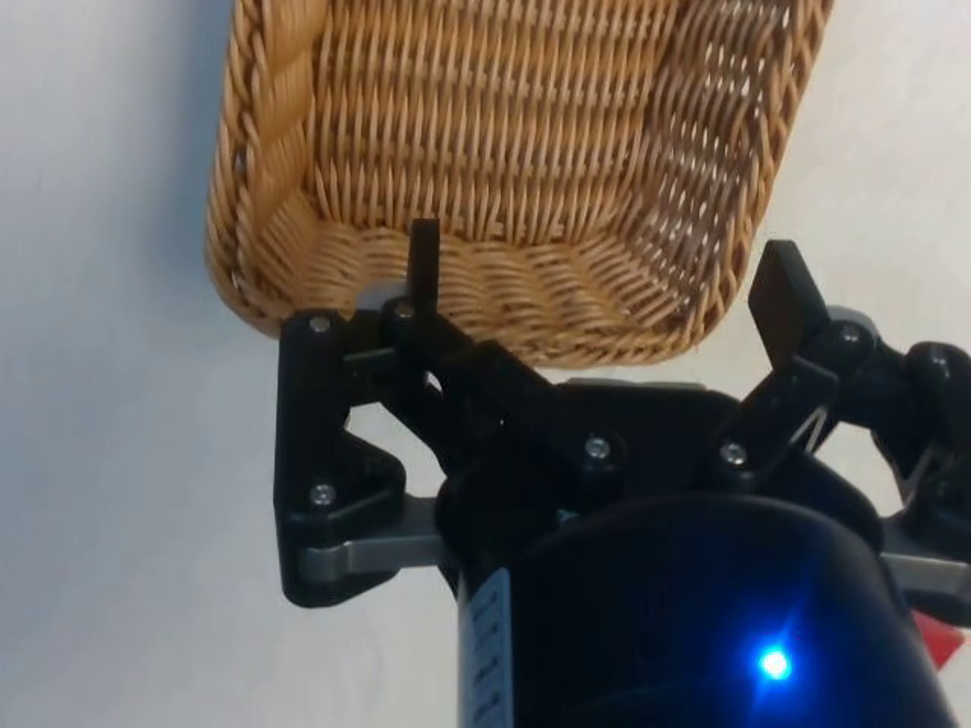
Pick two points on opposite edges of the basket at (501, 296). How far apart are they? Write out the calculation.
Real size ≈ 19.2 cm
Edge pixels: (210, 185), (773, 185)
Size in pixels = 773 - 210 = 563 px
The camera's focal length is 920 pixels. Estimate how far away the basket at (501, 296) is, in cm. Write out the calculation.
Depth = focal length * real size / size in pixels = 920 * 19.2 / 563 = 31.4 cm
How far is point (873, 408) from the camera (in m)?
0.176
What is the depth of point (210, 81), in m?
0.334
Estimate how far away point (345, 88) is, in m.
0.333
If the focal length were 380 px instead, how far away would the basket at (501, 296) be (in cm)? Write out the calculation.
Depth = focal length * real size / size in pixels = 380 * 19.2 / 563 = 13.0 cm
